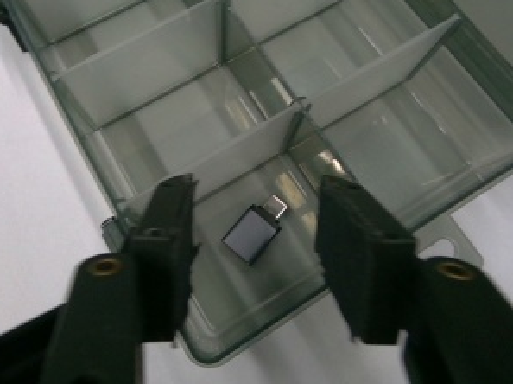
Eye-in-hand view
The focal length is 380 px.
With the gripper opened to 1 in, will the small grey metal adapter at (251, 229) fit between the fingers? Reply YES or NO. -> YES.
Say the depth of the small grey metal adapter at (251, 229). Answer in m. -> 0.140 m.
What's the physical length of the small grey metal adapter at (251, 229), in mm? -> 27 mm.
